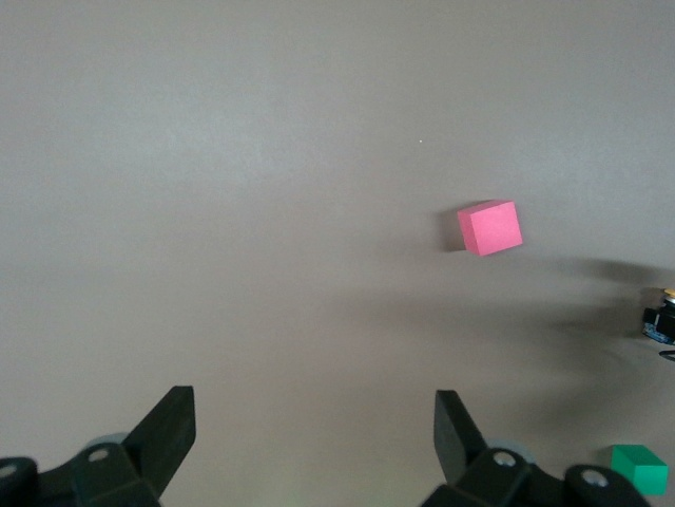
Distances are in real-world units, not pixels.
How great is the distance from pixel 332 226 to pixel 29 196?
1.452ft

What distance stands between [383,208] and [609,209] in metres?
0.33

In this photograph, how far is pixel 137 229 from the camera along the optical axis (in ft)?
1.95

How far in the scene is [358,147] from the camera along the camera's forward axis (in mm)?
576

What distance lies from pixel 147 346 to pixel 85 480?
58.8 centimetres

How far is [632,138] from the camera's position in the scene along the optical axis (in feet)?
1.89

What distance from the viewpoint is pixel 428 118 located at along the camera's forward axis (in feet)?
1.87

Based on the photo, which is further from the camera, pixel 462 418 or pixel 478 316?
pixel 478 316

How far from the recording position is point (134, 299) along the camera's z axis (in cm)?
61.3

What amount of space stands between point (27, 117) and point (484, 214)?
0.64 meters

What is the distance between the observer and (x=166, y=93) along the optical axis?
0.56m

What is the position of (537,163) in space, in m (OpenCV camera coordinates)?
(0.281, -0.135, 0.580)

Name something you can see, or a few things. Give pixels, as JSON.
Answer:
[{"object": "button", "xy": [660, 317]}]

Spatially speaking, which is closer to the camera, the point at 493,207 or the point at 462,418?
the point at 462,418

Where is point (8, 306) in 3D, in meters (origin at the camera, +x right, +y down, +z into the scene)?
(-0.503, 0.074, 0.615)

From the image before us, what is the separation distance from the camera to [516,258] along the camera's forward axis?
1.980 ft

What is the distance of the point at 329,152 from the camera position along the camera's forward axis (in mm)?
578
